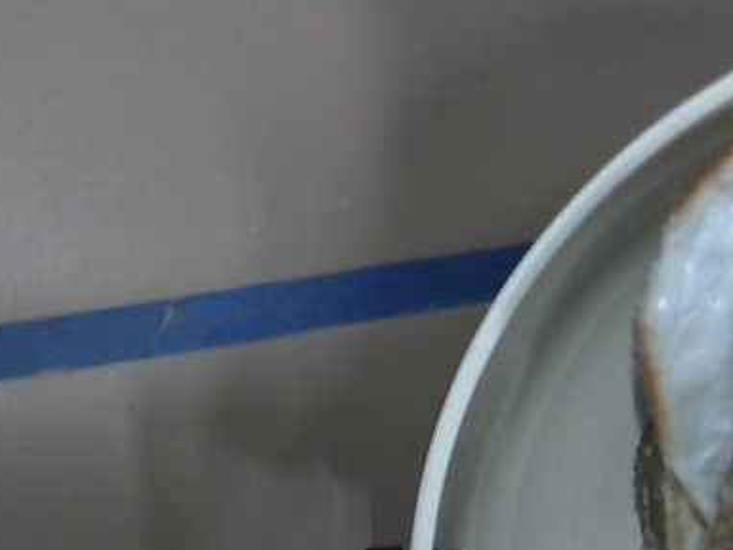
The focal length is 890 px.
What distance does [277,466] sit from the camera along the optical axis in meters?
0.162

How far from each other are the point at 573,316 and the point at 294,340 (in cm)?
4.9

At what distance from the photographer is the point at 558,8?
0.155 meters

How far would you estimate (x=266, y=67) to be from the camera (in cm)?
14.7

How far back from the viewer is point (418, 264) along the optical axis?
0.160 metres

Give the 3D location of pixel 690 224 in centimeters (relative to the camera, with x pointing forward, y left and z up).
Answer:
(14.0, -5.0, 0.8)

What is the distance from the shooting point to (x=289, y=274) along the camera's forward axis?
0.155 meters

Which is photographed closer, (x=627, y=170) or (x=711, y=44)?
(x=627, y=170)

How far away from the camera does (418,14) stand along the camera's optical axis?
5.93 inches

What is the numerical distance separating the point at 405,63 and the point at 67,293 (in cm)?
6.9

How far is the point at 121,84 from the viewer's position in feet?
0.471

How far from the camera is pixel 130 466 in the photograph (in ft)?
0.514

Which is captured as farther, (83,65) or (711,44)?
(711,44)

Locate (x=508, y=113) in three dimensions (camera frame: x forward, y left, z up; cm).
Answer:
(15.7, -2.5, 2.8)

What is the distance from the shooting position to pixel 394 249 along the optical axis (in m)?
0.158

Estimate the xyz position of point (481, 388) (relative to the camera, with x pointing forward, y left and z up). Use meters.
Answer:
(0.145, -0.019, -0.019)

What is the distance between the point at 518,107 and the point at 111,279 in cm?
7.7

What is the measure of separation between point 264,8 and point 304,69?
12 mm

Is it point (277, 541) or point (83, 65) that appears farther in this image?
point (277, 541)

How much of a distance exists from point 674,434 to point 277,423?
0.069 m

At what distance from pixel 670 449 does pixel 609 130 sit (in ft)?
0.187
